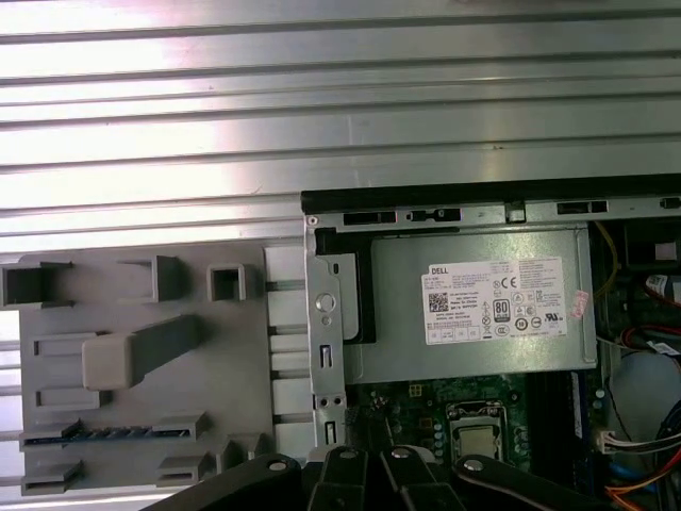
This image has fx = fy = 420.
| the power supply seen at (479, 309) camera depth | 23 cm |
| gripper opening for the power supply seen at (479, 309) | 11 cm |
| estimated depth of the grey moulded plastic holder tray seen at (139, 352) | 25 cm |
